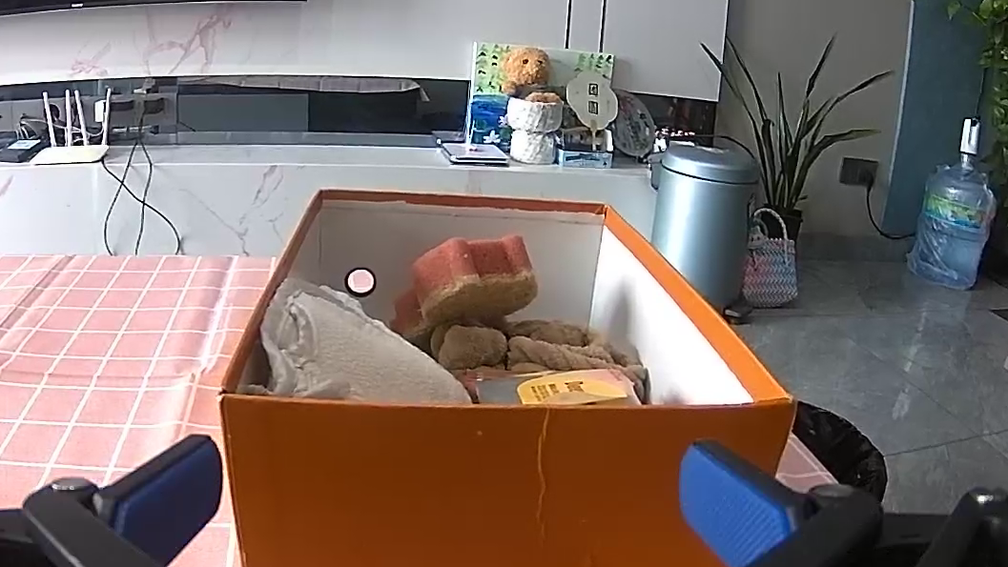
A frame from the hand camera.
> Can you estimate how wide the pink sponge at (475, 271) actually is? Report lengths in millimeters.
76 mm
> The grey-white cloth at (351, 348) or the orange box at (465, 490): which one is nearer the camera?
the orange box
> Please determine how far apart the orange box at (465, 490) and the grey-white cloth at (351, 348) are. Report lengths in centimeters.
10.8 cm
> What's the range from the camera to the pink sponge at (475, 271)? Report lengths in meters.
0.404 m
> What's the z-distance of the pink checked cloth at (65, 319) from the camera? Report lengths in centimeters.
51.6 cm
